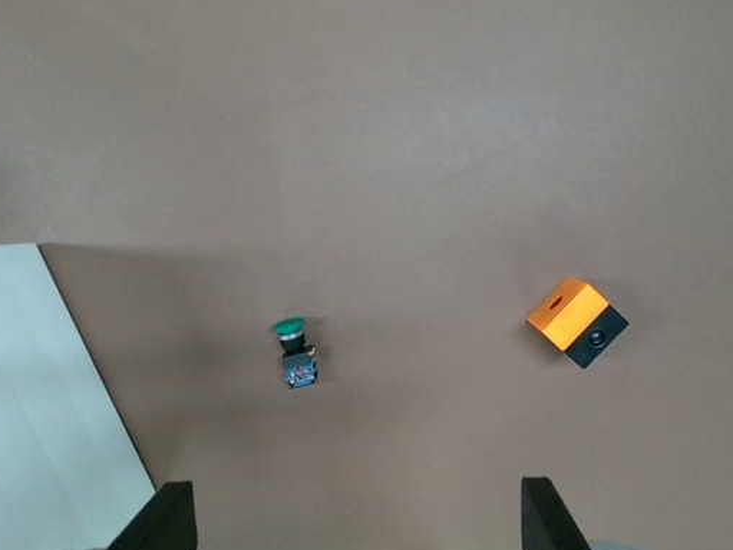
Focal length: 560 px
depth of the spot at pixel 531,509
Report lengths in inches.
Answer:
Roughly 5.3 inches from the viewpoint.
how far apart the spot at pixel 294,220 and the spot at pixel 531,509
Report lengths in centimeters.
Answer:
Somewhere around 55.5 centimeters.
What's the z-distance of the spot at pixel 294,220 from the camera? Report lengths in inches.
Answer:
The depth is 26.0 inches.
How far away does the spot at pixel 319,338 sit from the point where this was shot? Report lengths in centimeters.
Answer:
Close to 67.6 centimeters.
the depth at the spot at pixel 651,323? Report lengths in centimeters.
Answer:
Looks like 64.8 centimeters.
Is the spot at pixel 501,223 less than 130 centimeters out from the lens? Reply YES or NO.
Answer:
YES.
